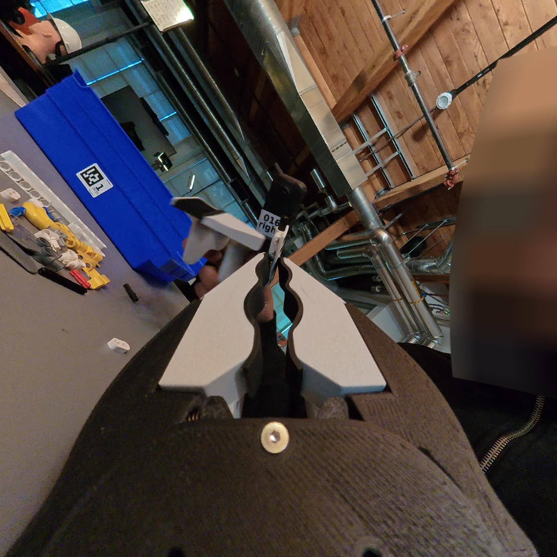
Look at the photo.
hey which is further back, pixel (12, 3) or pixel (216, 303)
Return JSON. -> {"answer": "pixel (12, 3)"}
How much distance lies between pixel (526, 32) and pixel (428, 219), point to point (m)? Return JSON. -> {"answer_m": 1.75}
How much distance separates the camera from pixel (229, 19) (m)? Return JSON. -> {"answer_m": 3.37}
Give the depth of pixel (526, 32) relative to the camera. (in m) Return JSON. -> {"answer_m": 1.60}
